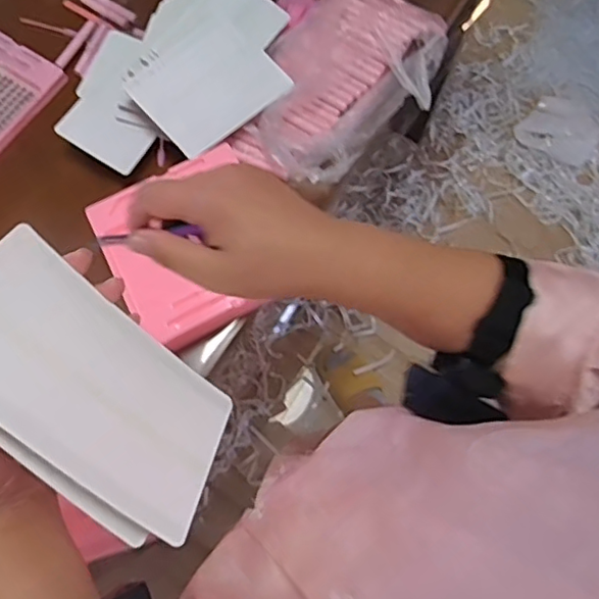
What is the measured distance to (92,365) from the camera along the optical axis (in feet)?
1.215

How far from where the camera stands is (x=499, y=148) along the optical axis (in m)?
1.693

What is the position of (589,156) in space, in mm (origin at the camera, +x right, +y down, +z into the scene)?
(801, -402, 1698)

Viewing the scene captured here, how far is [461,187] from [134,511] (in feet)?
4.867

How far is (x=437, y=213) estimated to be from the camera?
164.2cm

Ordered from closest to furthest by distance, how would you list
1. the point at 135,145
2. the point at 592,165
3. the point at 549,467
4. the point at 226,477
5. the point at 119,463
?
the point at 549,467
the point at 119,463
the point at 135,145
the point at 226,477
the point at 592,165

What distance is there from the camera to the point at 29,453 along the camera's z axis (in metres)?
0.322

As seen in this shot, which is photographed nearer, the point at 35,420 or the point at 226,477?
the point at 35,420

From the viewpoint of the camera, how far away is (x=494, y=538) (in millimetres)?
291

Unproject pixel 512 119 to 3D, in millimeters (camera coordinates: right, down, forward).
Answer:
(607, -517, 1723)

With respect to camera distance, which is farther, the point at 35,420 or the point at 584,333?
the point at 584,333

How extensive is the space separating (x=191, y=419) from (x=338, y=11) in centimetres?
60.2

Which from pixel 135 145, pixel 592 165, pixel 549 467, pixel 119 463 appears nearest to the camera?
pixel 549 467

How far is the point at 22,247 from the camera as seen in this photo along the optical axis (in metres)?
0.362

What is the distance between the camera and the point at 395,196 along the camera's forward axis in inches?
64.21

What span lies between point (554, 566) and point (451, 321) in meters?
0.151

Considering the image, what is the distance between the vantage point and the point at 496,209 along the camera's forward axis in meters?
1.658

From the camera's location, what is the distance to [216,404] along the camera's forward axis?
1.370 feet

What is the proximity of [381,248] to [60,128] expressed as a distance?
0.528 meters

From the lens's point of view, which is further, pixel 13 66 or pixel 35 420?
pixel 13 66

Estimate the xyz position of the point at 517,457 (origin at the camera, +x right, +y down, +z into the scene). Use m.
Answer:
(0.104, 0.074, 0.311)

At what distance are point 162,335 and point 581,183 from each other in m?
1.412

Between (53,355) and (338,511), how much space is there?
0.191m
